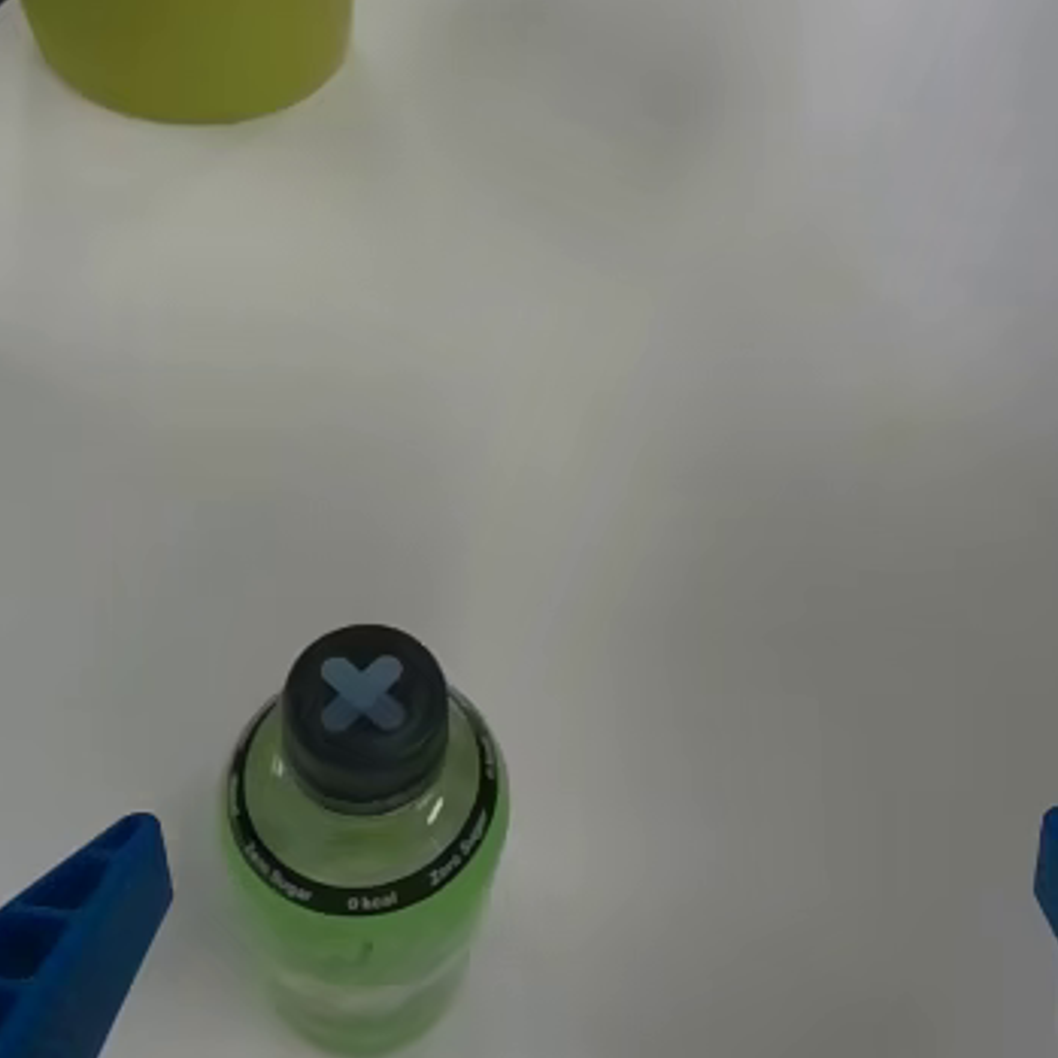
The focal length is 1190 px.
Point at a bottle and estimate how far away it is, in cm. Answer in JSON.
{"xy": [365, 835], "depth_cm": 23.1}
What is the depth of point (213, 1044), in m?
0.36
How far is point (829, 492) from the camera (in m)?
0.52
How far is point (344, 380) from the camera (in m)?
0.51
